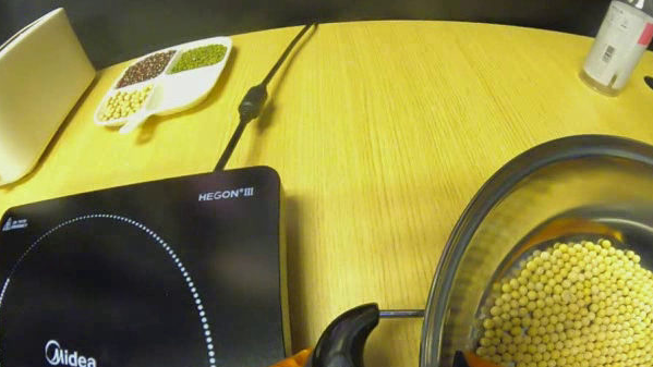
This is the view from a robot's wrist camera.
- nearer the camera, the spot at pixel 524,84 or the induction cooktop @ 129,295: induction cooktop @ 129,295
- deeper of the pale wood-grain tabletop @ 370,133 and the spot at pixel 638,245: pale wood-grain tabletop @ 370,133
- the spot at pixel 122,321 depth value (m): 0.143
- the spot at pixel 250,155 depth (m): 0.266
- estimated 3D distance, the induction cooktop @ 129,295 to the pale wood-grain tabletop @ 370,133 (m): 0.210
